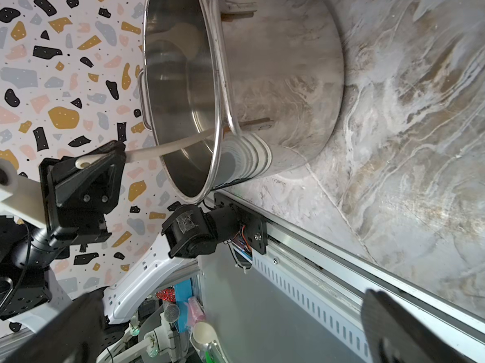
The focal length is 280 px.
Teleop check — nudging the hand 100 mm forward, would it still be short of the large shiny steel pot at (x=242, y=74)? Yep.
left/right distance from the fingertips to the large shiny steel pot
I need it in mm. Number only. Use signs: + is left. -4
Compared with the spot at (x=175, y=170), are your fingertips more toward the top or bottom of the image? Bottom.
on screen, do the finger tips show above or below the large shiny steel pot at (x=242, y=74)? Below.
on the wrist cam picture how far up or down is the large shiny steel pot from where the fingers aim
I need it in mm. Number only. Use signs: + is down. -34
